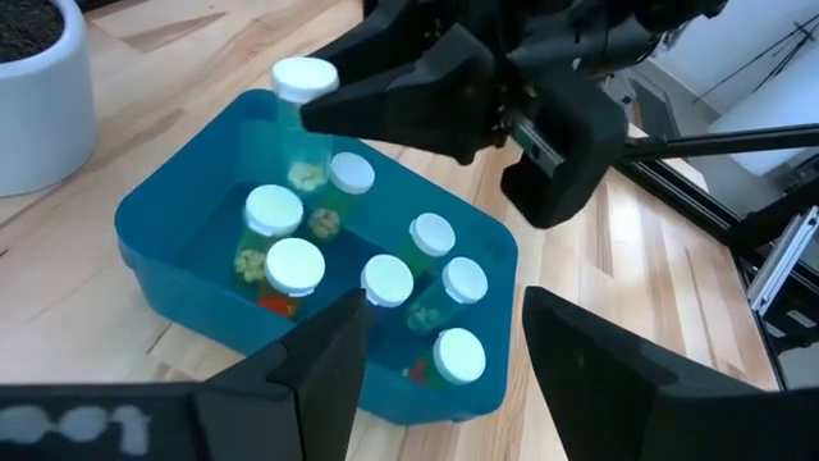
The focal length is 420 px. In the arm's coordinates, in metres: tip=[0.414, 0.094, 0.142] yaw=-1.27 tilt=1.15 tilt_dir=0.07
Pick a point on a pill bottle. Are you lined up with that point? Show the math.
Pill bottle: pixel (294, 263)
Going straight down, the gripper lands at: (300, 449)
Error right in the picture ≈ -0.032 m
Error up in the picture ≈ 0.059 m
Picture right, in the arm's axes = (cos(yaw), sin(yaw)) = (cos(-1.27), sin(-1.27)) = (0.296, -0.955)
Picture up, in the arm's axes = (-sin(yaw), cos(yaw)) = (0.955, 0.296)
Move = error right × picture right + error up × picture up = -0.032 × (0.296, -0.955) + 0.059 × (0.955, 0.296) = (0.047, 0.048) m
Target = tip + move = (0.414, 0.094) + (0.047, 0.048) = (0.461, 0.142) m
Length of the move = √(0.047² + 0.048²) = 0.067 m
Lined up (within 0.02 m)? 0.067 ≥ 0.02, so no
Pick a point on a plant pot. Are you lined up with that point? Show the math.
Plant pot: pixel (46, 97)
Going straight down, the gripper lands at: (300, 449)
Error right in the picture ≈ -0.155 m
Error up in the picture ≈ 0.110 m
Picture right, in the arm's axes = (cos(yaw), sin(yaw)) = (cos(-1.27), sin(-1.27)) = (0.296, -0.955)
Picture up, in the arm's axes = (-sin(yaw), cos(yaw)) = (0.955, 0.296)
Move = error right × picture right + error up × picture up = -0.155 × (0.296, -0.955) + 0.110 × (0.955, 0.296) = (0.059, 0.181) m
Target = tip + move = (0.414, 0.094) + (0.059, 0.181) = (0.473, 0.275) m
Length of the move = √(0.059² + 0.181²) = 0.190 m
Lined up (within 0.02 m)? 0.190 ≥ 0.02, so no
